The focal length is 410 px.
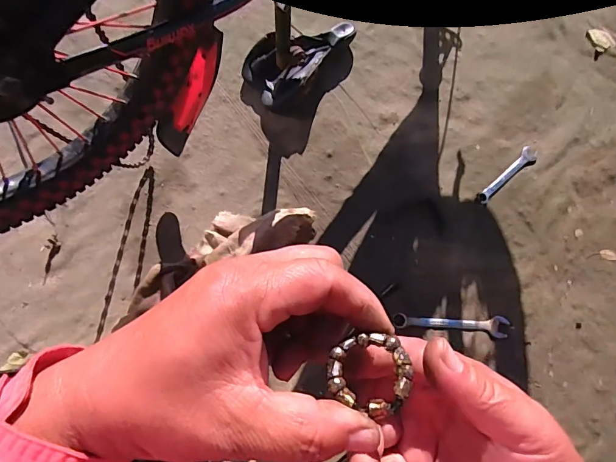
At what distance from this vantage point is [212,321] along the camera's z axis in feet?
0.534

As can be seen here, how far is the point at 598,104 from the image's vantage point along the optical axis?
770 millimetres

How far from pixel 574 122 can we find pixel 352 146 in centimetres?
41.7

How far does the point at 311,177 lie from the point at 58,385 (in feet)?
1.983

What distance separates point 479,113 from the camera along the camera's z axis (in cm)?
76.7

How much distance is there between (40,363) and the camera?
18.0 centimetres

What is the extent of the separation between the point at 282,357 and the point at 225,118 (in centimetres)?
64.2

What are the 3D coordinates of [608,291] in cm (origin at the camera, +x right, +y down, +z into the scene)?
(51.7, 10.4, 70.6)

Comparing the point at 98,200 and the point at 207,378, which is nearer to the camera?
the point at 207,378

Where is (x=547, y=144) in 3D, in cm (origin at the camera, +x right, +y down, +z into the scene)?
(44.1, -16.0, 75.5)

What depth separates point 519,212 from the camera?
0.723 m

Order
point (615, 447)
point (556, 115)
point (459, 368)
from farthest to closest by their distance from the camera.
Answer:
point (556, 115), point (615, 447), point (459, 368)

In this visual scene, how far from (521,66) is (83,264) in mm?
893

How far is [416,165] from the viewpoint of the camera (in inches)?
29.46

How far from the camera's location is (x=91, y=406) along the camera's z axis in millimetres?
164

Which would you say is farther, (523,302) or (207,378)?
(523,302)

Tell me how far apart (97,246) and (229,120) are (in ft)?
1.081

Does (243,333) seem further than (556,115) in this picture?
No

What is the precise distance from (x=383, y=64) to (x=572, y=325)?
575mm

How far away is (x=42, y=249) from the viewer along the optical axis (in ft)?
2.308

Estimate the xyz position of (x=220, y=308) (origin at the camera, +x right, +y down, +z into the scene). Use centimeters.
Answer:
(-3.5, 3.1, 16.4)

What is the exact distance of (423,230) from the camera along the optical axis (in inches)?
28.28

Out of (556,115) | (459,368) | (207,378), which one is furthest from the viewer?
(556,115)
